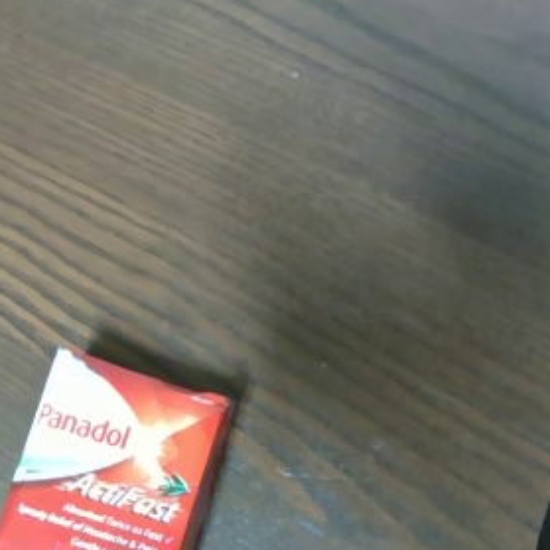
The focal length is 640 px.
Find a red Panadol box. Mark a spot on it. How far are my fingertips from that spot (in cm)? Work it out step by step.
Where the fingertips would meet: pixel (215, 523), depth ≈ 9.5 cm
Red Panadol box: pixel (105, 509), depth ≈ 22.7 cm
Forward = object depth - fingertip depth = 22.7 - 9.5 = 13.2 cm
Right of the fingertips ≈ -4.1 cm
Down from the fingertips ≈ 4.2 cm
Total distance = √(forward² + right² + down²) = √(13.2² + (-4.1)² + 4.2²) = 14.4 cm
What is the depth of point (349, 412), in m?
0.267
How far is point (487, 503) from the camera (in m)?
0.252
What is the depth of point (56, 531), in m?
0.226
